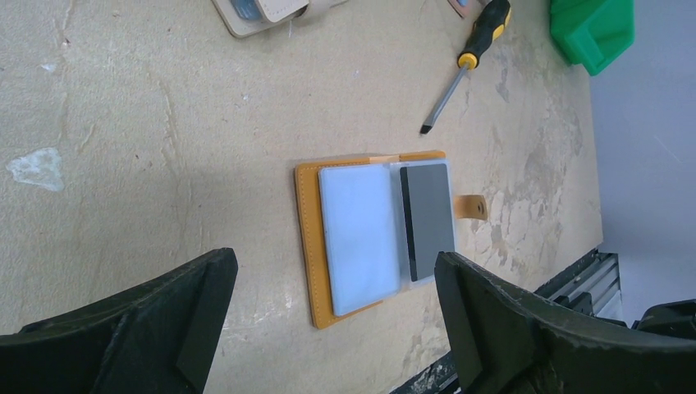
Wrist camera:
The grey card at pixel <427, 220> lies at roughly 0.273m from the camera.
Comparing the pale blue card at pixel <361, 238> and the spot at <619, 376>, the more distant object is the pale blue card at pixel <361, 238>.
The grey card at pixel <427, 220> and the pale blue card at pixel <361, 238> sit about 0.065m from each other.
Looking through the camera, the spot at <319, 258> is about 0.219m away.
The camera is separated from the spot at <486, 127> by 0.378m.
